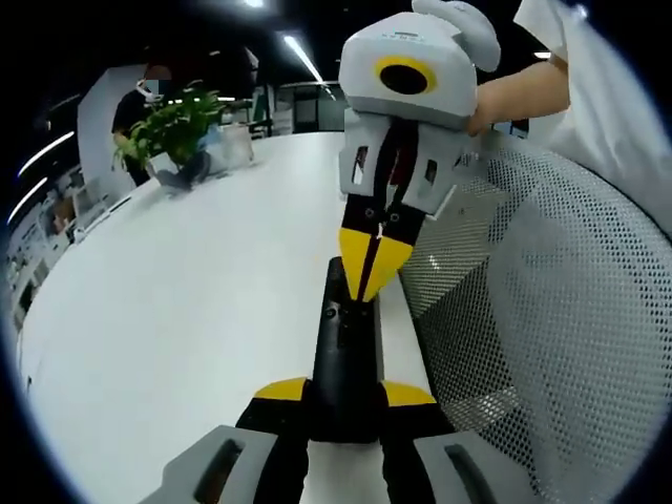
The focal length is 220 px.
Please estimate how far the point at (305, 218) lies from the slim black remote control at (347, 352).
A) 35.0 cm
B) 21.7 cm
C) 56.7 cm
B
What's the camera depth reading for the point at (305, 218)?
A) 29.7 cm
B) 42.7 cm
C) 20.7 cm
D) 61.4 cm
A
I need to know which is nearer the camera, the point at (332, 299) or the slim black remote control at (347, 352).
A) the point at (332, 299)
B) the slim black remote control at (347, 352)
B
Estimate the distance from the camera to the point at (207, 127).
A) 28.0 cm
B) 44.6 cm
B
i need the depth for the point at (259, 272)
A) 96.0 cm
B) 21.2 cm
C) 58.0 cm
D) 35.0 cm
B
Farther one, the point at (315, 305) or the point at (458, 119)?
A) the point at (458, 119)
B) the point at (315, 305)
B
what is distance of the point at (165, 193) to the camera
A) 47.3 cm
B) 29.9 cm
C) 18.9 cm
A
